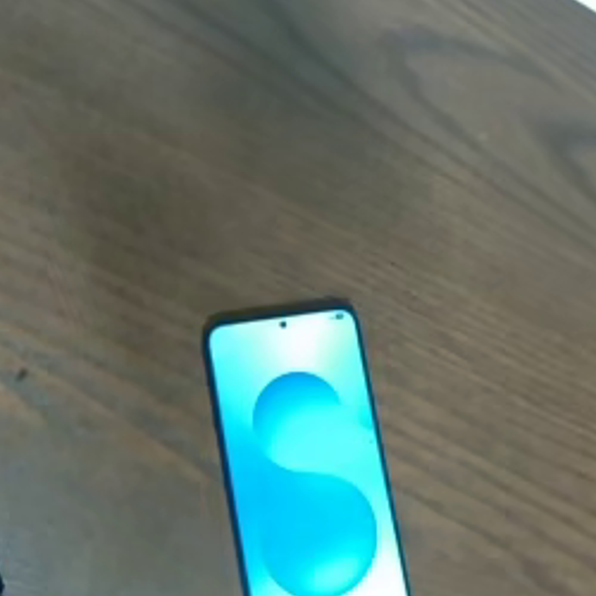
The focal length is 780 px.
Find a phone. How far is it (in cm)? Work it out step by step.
Location: (292, 394)
Edge pixels: (229, 501), (387, 474)
Size in pixels = √((387 − 229)² + (501 − 474)²) = 160 px
True size ≈ 7.4 cm
Depth = focal length × true size ÷ size in pixels = 780 × 7.4 ÷ 160 = 36.1 cm
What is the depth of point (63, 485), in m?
0.318
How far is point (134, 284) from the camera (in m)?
0.346
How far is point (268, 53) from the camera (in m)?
0.397
